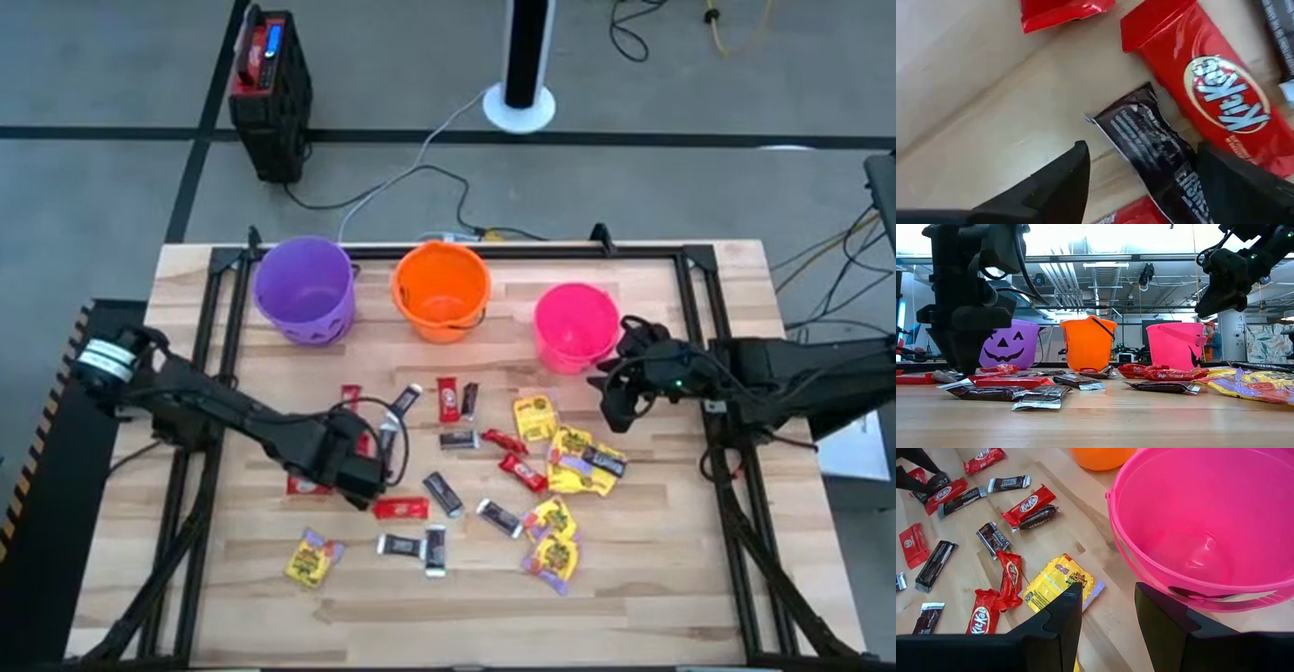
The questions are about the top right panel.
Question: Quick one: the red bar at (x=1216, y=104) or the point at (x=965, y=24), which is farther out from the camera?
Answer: point at (x=965, y=24)

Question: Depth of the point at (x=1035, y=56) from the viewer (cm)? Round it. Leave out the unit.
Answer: 12

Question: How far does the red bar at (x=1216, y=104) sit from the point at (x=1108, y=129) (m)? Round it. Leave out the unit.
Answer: 0.04

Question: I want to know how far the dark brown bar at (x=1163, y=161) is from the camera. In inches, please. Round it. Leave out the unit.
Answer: 4

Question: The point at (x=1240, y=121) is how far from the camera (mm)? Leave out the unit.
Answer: 98

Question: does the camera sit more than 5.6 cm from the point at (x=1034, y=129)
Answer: Yes.

